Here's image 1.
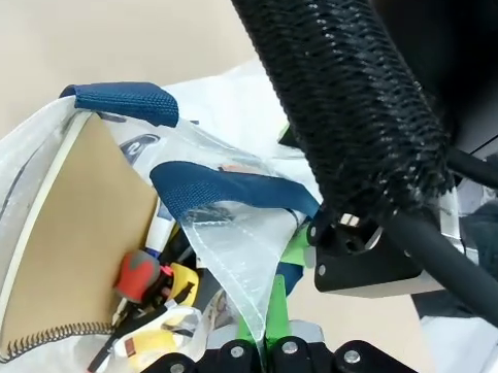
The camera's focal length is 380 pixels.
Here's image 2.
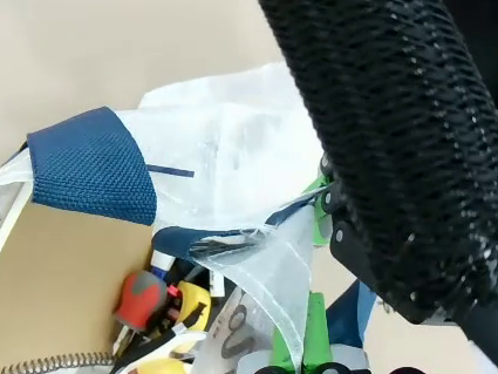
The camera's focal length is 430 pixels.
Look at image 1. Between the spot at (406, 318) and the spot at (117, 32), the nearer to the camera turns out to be the spot at (117, 32).
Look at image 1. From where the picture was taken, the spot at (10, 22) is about 322 mm away.
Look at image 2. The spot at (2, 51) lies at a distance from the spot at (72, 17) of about 74 mm.
